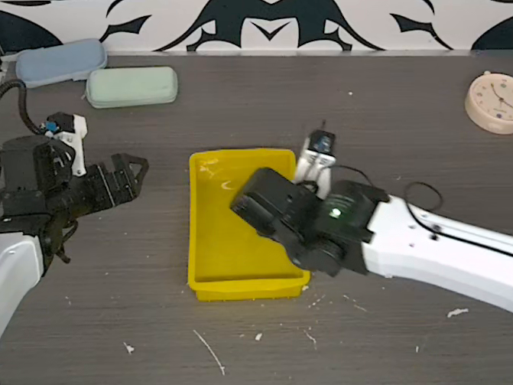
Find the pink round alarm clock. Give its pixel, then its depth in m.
(499, 103), 1.122 m
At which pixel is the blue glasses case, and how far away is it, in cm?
(73, 60), 118.3 cm
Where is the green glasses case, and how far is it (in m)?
(106, 89), 1.145 m
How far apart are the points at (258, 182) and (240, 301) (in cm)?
37.0
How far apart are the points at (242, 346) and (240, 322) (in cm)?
3.4
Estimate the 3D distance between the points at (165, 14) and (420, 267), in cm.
82.8
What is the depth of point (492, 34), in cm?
123.8
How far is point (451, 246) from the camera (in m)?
0.506
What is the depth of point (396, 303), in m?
0.903
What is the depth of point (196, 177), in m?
0.968
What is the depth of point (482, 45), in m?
1.263
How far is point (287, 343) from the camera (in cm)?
86.0
